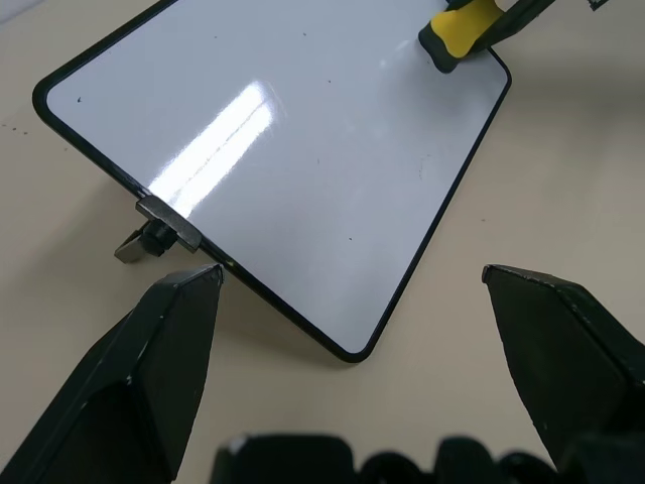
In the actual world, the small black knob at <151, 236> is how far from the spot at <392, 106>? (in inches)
5.8 inches.
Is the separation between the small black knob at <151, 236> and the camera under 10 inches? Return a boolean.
True
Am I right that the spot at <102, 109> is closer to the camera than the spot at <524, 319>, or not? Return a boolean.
False
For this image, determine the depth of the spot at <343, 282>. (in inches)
7.2 inches.
